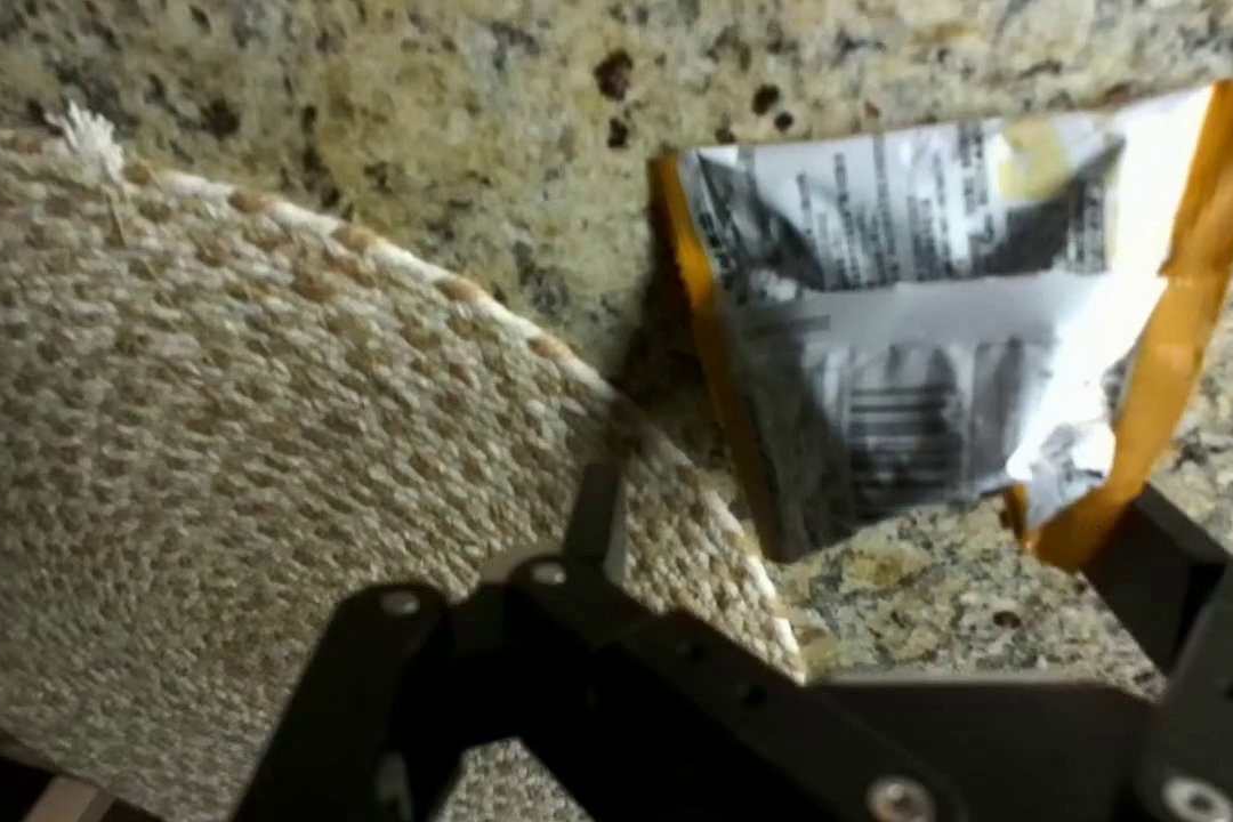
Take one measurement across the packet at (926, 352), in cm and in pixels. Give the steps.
Actual size ≈ 9.9 cm
Endpoints: (707, 381), (1219, 315)
Size in the image = √((1219 - 707)² + (381 - 315)²) = 516 px
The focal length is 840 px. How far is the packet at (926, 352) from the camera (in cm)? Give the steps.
Depth = focal length × actual size / size in the image = 840 × 9.9 / 516 = 16.1 cm
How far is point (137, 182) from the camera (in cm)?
19.4
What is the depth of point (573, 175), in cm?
18.0
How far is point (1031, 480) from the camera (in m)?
0.15
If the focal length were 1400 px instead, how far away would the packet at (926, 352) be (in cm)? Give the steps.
Depth = focal length × actual size / size in the image = 1400 × 9.9 / 516 = 26.9 cm
